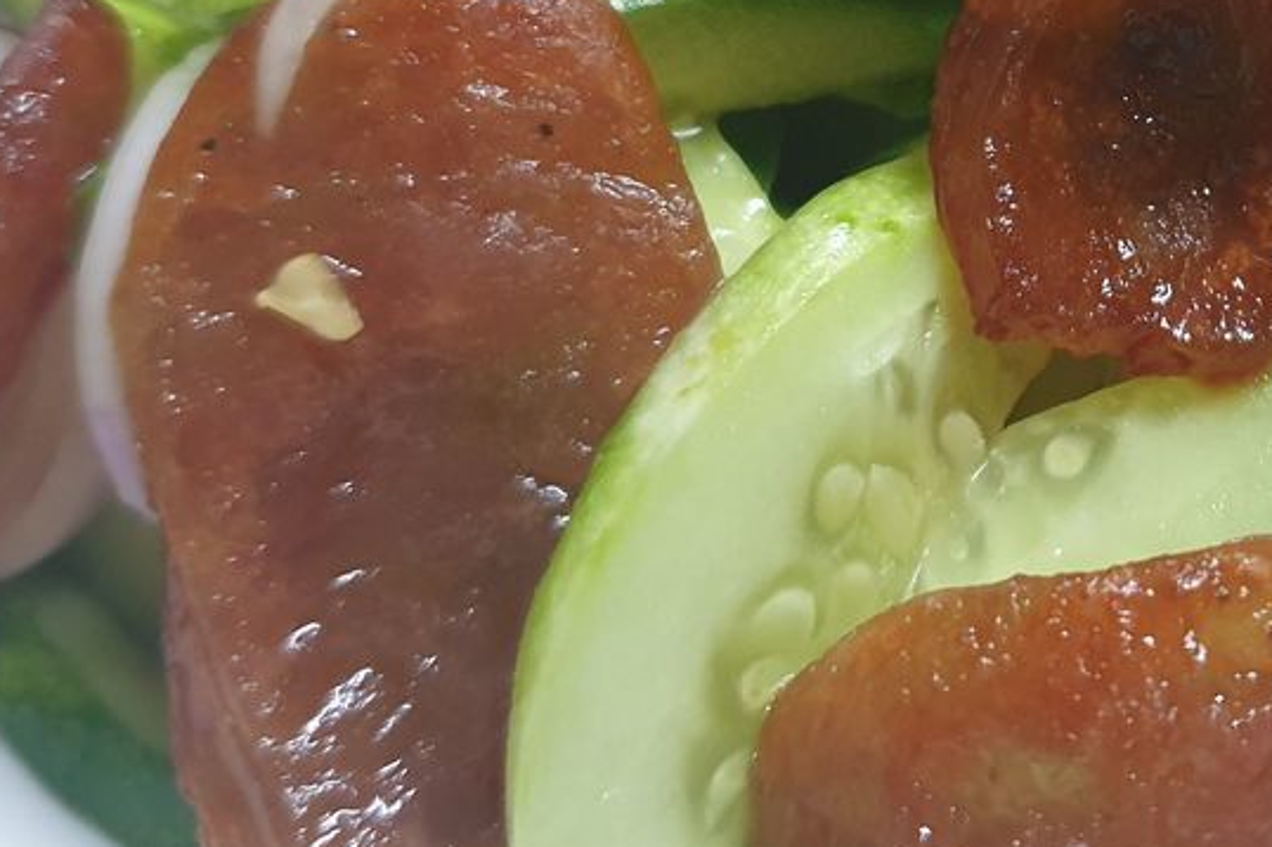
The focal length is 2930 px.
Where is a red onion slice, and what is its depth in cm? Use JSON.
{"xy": [102, 277], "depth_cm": 14.0}
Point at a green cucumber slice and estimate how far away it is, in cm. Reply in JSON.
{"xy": [727, 585], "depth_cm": 13.1}
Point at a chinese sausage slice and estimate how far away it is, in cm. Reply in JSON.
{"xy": [384, 434], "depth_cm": 13.6}
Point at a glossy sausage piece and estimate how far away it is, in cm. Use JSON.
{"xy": [1195, 831], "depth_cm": 12.4}
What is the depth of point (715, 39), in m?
0.149
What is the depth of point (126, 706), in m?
0.147
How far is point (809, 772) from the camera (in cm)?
12.8
